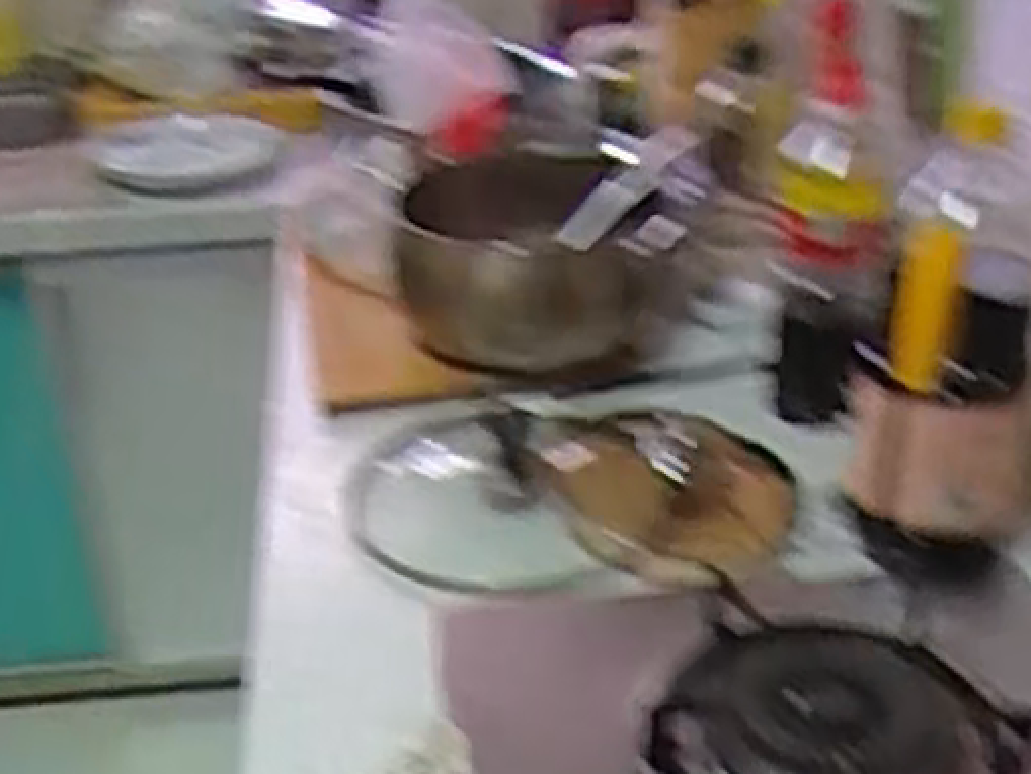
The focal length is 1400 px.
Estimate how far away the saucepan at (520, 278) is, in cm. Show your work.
Opposite edges: (393, 266), (681, 266)
True size ≈ 25.5 cm
Size in pixels = 681 − 393 = 288 px
Depth = focal length × true size / size in pixels = 1400 × 25.5 / 288 = 124.0 cm
